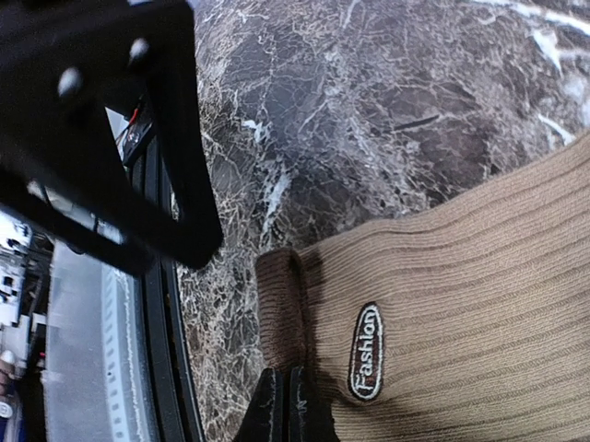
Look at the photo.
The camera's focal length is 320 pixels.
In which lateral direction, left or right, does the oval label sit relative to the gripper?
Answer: Going by the photo, right.
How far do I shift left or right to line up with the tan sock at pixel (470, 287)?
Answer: 50 mm right, approximately.
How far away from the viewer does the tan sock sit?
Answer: I'd estimate 75 mm.
